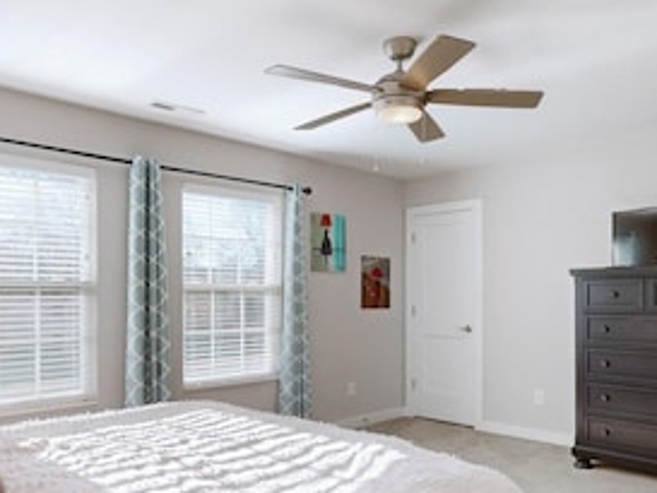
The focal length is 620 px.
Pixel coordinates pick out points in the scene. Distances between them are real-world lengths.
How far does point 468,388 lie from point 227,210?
2699 mm

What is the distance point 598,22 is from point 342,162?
116 inches

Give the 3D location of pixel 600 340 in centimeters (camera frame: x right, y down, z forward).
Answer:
(191, 67, 419)

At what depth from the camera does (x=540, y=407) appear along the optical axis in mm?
4993

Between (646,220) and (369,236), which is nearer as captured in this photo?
(646,220)

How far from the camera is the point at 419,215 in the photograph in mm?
6063

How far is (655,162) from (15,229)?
4.34 meters

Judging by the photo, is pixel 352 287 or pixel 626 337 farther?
pixel 352 287

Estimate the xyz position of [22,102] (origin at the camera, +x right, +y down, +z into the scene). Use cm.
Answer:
(-181, -84, 385)

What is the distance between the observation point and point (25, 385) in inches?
148

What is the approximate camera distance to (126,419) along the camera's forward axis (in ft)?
9.24

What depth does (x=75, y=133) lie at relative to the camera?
4044 millimetres

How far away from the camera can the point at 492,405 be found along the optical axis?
535cm

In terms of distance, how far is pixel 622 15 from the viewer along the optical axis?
2.73 metres

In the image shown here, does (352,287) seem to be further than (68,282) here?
Yes

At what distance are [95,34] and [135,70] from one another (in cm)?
44

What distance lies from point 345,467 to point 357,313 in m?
3.69

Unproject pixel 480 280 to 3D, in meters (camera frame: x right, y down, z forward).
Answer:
(1.39, 0.32, 5.52)

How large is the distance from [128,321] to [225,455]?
2145 mm

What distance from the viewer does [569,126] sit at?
4.41 m

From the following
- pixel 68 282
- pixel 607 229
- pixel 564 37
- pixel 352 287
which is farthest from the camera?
pixel 352 287

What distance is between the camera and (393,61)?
3131mm

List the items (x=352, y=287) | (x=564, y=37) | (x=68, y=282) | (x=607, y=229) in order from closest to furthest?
(x=564, y=37) → (x=68, y=282) → (x=607, y=229) → (x=352, y=287)
